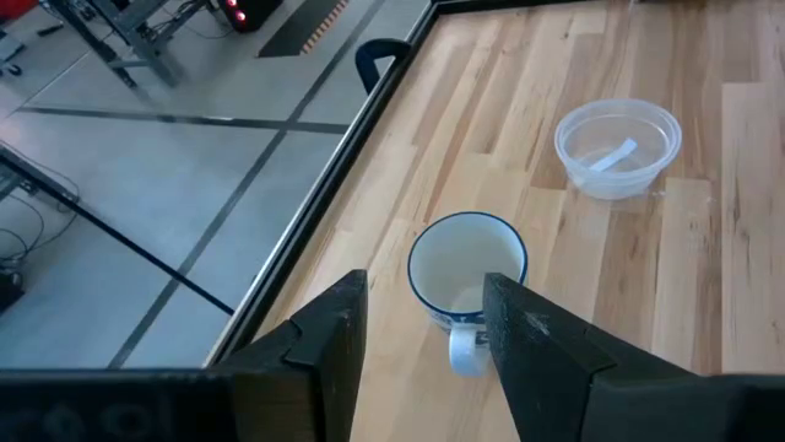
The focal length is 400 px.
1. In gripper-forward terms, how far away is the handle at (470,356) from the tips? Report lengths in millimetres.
127 mm
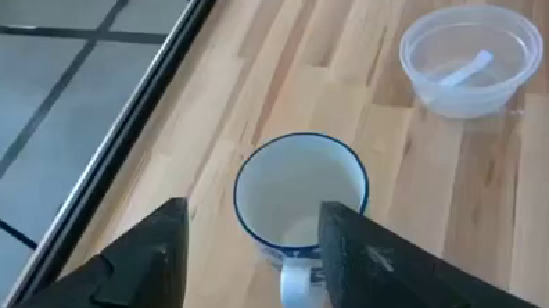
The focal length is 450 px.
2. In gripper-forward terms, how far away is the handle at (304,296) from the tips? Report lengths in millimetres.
127 mm
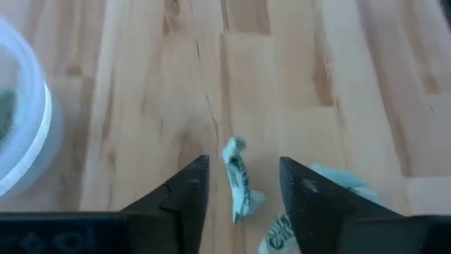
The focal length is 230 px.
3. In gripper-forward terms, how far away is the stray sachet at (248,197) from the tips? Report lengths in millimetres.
19 mm
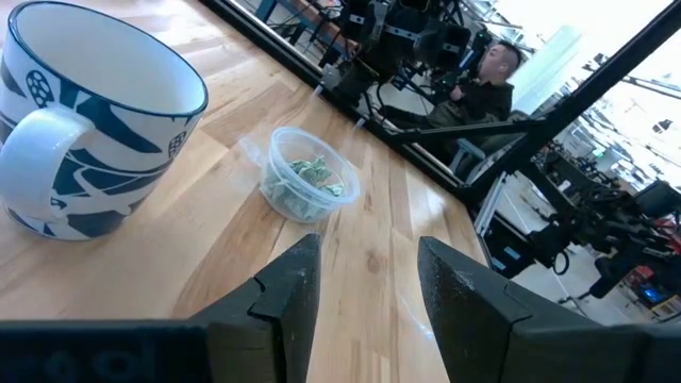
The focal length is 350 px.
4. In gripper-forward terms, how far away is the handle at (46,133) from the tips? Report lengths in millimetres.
39 mm
